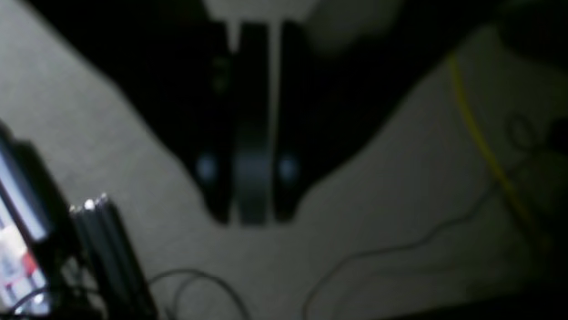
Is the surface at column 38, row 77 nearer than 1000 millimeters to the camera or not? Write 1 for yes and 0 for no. 1
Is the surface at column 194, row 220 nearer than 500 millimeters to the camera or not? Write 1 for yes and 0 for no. 0
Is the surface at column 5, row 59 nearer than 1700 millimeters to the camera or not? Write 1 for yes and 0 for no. 1
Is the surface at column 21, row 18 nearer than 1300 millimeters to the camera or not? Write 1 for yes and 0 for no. 1
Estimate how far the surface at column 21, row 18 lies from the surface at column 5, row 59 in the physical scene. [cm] Close to 8.4 centimeters.
